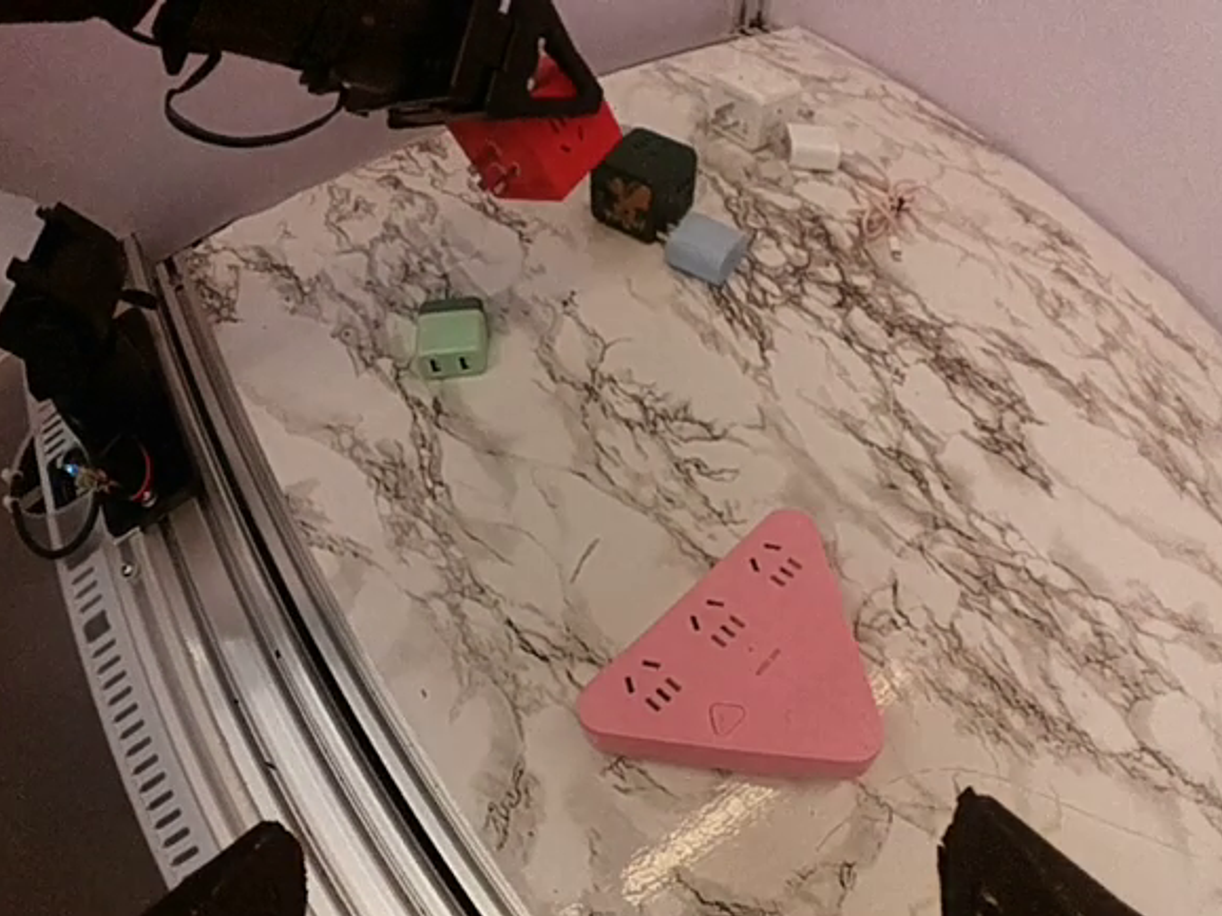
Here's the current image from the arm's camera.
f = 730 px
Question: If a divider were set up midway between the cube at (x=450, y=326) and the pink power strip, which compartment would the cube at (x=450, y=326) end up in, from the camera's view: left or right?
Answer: left

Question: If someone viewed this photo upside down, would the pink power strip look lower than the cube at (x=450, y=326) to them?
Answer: no

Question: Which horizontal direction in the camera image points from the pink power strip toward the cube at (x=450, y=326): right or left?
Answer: left

